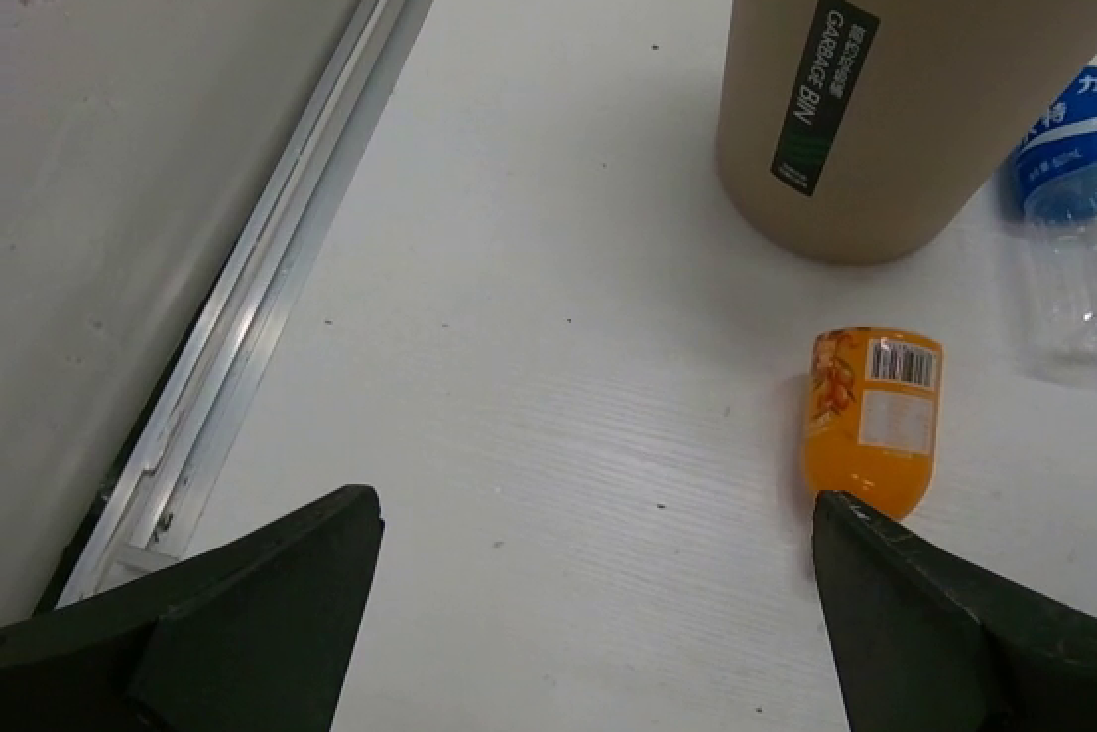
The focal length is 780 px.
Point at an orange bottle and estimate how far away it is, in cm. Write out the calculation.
Pixel: (875, 375)
Endpoints: (808, 416), (935, 427)
Span in the image = √((935 - 808)² + (427 - 416)²) = 127 px
Actual span ≈ 5.8 cm
Depth = focal length · actual span / span in the image = 780 · 5.8 / 127 = 35.6 cm
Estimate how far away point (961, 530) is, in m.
0.409
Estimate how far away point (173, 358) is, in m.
0.471
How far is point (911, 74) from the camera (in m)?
0.309
